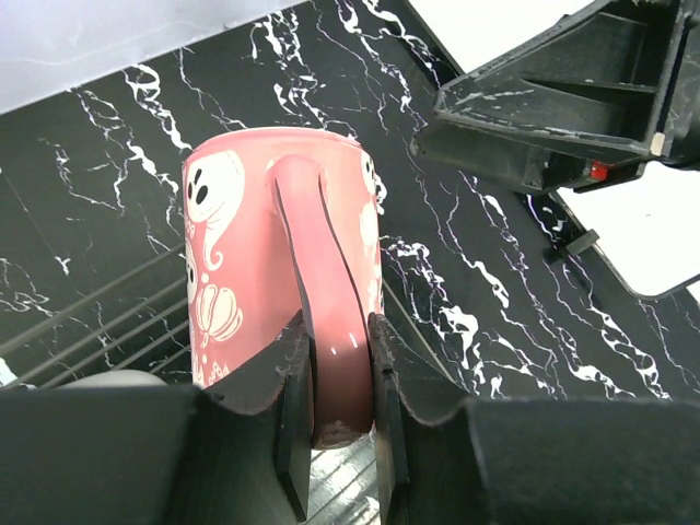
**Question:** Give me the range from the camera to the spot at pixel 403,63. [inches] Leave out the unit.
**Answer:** 17.7

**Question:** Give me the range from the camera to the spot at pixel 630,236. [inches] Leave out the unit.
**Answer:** 16.3

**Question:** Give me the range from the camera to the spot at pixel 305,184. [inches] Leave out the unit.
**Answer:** 5.1

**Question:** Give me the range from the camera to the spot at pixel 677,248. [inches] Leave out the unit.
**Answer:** 15.8

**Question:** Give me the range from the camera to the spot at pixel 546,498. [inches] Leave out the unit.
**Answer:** 1.2

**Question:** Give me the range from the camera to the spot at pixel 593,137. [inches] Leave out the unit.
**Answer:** 6.4

